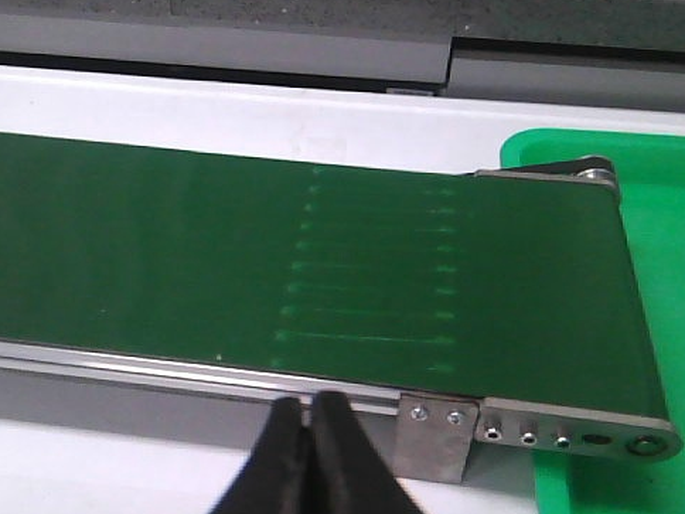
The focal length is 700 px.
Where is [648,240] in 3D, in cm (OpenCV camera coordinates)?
(19.7, -1.1, 46.3)

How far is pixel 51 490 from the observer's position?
32.8cm

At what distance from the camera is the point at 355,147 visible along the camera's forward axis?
524 millimetres

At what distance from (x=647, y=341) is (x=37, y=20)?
506mm

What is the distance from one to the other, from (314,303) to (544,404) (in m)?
0.11

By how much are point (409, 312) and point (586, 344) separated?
0.08 meters

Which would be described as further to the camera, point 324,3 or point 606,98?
point 606,98

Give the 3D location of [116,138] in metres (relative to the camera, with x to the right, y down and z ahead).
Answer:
(-0.172, -0.091, 0.525)

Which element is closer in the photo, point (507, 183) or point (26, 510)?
point (26, 510)

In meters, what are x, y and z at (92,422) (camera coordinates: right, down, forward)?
(-0.129, 0.085, 0.354)

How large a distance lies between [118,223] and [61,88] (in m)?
0.27

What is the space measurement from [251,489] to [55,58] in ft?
1.92

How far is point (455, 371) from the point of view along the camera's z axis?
302mm

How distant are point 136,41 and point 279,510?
1.805 feet

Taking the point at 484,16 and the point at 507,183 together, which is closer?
the point at 507,183

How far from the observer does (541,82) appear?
0.57 m

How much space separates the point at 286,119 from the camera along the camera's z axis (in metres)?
0.55

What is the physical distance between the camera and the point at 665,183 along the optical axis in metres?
0.50

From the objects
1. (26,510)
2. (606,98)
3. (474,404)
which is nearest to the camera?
(474,404)

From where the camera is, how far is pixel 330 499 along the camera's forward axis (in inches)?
3.27

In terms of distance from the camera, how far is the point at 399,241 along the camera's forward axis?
0.36m

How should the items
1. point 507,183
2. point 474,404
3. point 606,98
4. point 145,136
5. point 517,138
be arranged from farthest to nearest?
1. point 606,98
2. point 145,136
3. point 517,138
4. point 507,183
5. point 474,404

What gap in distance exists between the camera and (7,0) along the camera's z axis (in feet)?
1.79
